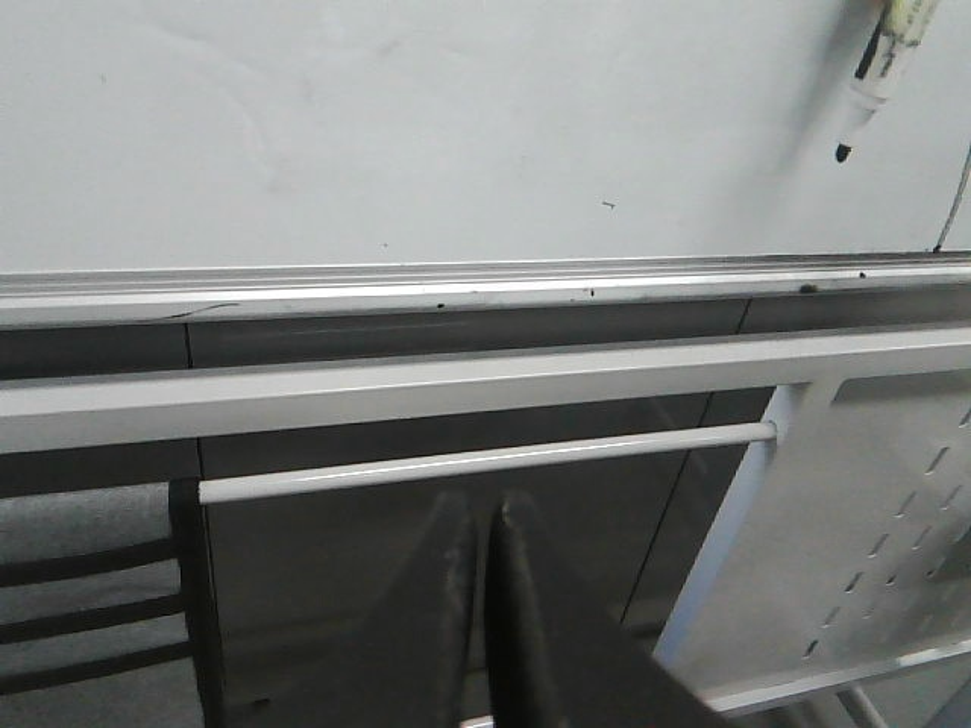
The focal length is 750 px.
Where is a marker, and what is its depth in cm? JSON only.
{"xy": [898, 34], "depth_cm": 24.9}
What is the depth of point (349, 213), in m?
0.257
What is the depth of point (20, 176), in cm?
22.1
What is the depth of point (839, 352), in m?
0.373
